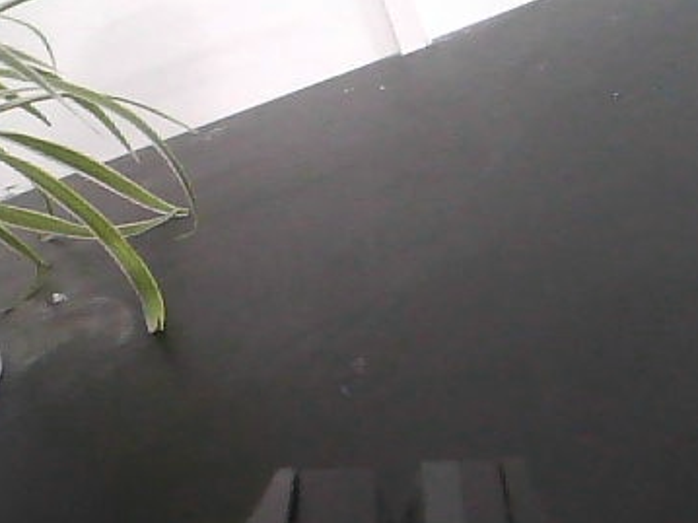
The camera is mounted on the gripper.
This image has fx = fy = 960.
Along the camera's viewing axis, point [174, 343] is 536 mm out.
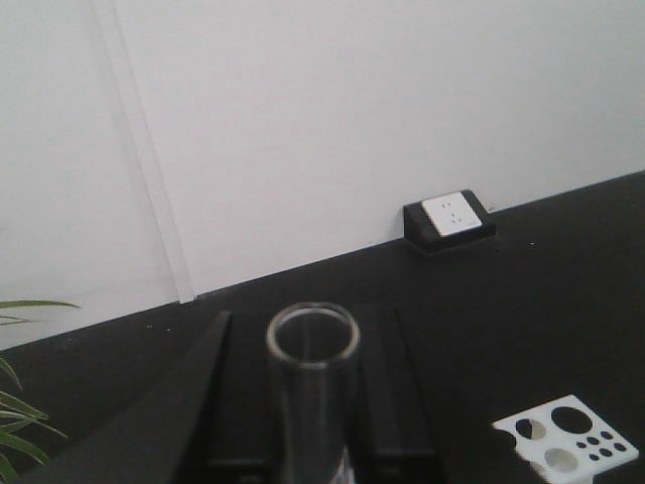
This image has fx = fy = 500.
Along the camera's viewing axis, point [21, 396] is 692 mm out.
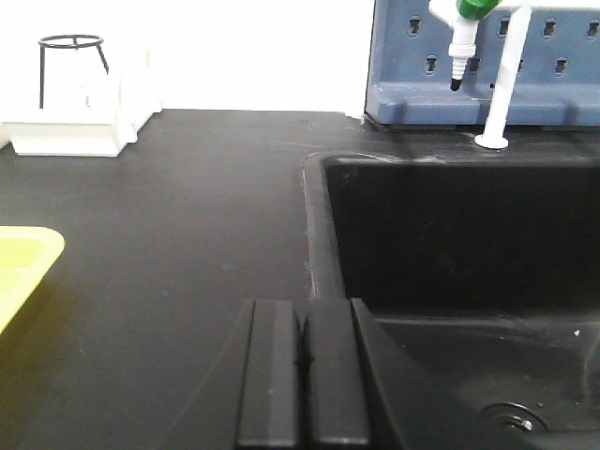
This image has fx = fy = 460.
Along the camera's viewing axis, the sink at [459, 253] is 669 mm out.
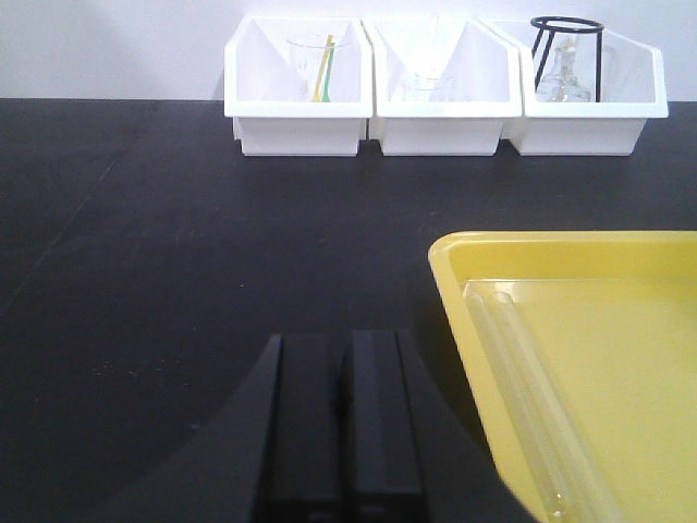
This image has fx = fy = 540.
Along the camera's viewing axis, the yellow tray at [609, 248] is 401 mm out.
